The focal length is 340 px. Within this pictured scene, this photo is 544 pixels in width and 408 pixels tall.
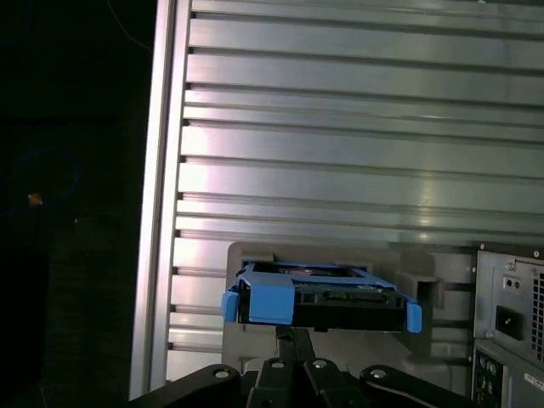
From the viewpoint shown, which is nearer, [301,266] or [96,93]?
[301,266]

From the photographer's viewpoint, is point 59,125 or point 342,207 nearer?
point 342,207

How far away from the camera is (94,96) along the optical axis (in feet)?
3.868

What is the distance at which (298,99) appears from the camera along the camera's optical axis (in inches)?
14.29

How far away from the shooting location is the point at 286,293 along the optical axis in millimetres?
198

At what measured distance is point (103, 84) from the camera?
1.180m

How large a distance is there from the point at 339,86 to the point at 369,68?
0.038 m

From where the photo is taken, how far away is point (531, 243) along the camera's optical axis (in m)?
0.361

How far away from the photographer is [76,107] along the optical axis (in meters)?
1.178

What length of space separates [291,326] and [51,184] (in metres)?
1.260

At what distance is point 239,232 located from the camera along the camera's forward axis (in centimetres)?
35.8

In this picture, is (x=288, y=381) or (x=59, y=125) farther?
(x=59, y=125)

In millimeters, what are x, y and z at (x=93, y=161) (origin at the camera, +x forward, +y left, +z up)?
(1173, 627, 163)

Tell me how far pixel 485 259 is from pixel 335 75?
9.93 inches

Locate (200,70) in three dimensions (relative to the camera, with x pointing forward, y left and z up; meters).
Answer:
(0.363, 0.078, 0.149)

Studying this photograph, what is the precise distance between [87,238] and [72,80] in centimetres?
56.4

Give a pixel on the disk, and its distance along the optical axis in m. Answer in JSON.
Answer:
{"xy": [320, 302], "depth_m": 0.203}

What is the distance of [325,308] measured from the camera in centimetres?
20.2
